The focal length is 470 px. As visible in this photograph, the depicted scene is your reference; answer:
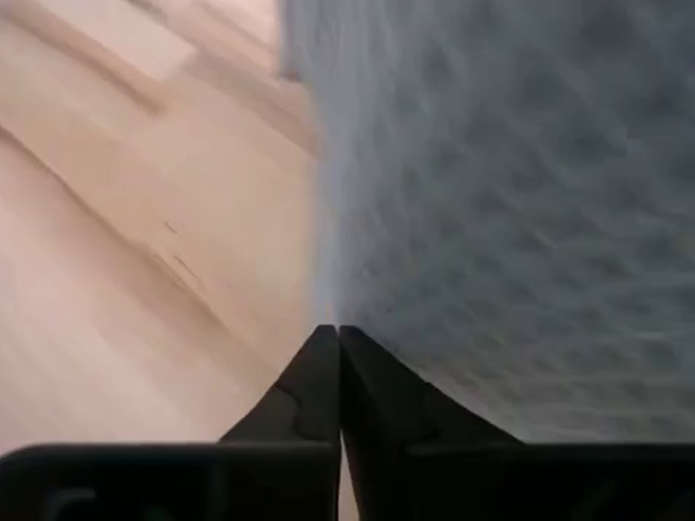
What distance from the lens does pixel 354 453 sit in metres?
0.087

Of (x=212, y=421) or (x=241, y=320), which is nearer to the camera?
(x=212, y=421)

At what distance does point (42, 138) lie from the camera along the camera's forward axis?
0.290 meters

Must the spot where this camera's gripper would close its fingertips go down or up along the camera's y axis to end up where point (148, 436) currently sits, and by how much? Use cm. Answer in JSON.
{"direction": "down", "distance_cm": 6.2}

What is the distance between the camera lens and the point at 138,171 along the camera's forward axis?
27.8cm

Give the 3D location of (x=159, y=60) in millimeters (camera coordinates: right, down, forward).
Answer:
(-135, -144, 325)

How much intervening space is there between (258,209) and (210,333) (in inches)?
3.05

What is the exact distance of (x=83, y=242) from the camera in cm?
25.4

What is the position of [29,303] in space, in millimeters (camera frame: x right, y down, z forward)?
(-172, 23, 236)

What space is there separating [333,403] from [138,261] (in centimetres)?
21.4

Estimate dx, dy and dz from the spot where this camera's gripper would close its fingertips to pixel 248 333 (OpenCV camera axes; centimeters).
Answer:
(-4.9, 1.8, 12.3)

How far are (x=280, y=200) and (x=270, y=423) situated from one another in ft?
0.715

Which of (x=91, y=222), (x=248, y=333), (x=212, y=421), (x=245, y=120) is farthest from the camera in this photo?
(x=245, y=120)

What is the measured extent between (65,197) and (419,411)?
0.277 metres

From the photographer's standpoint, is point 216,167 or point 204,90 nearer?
point 216,167

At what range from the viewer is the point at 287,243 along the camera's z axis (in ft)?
0.844

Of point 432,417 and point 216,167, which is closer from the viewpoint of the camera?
point 432,417

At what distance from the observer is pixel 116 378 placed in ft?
0.721

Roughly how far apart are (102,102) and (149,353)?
0.187 m

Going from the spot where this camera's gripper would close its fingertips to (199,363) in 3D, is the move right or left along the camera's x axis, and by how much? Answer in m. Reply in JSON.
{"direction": "left", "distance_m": 0.072}

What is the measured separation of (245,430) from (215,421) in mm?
168

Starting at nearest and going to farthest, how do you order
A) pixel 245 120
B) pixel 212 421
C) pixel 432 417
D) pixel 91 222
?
pixel 432 417
pixel 212 421
pixel 91 222
pixel 245 120

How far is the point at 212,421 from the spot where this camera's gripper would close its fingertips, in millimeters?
133

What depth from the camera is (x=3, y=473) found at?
3.3 cm

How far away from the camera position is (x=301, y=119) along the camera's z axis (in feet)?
0.984

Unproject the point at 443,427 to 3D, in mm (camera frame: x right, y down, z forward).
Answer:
(13, 22, 64)

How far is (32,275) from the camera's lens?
0.244m
